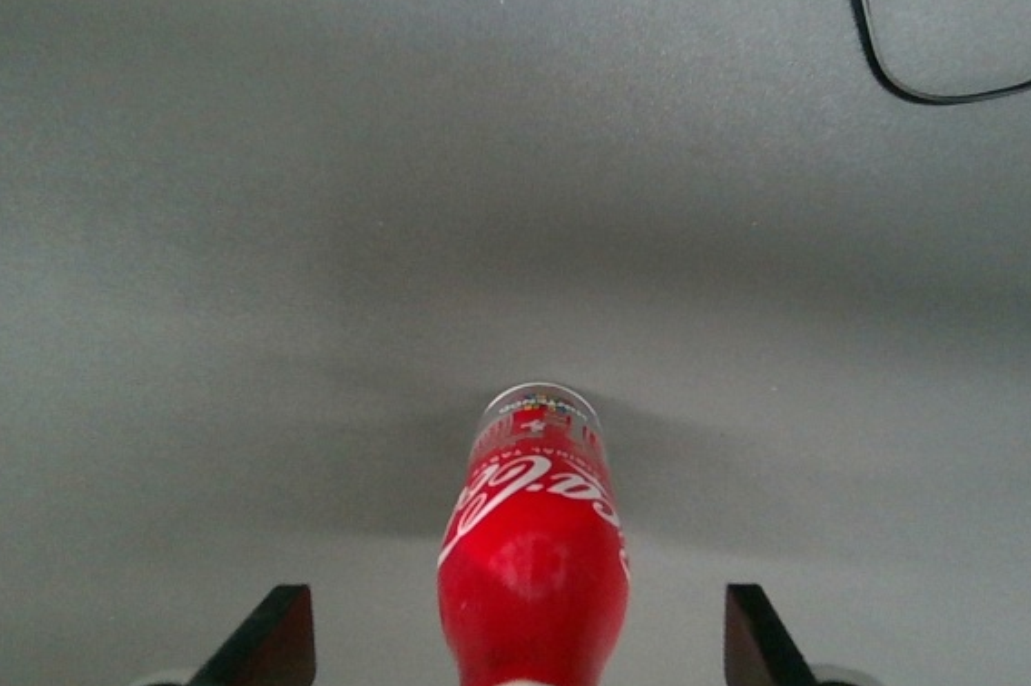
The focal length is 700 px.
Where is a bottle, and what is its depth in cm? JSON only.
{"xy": [532, 561], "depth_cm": 15.7}
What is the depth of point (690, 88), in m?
0.260
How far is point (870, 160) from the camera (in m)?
0.266
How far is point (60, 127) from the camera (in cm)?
26.0
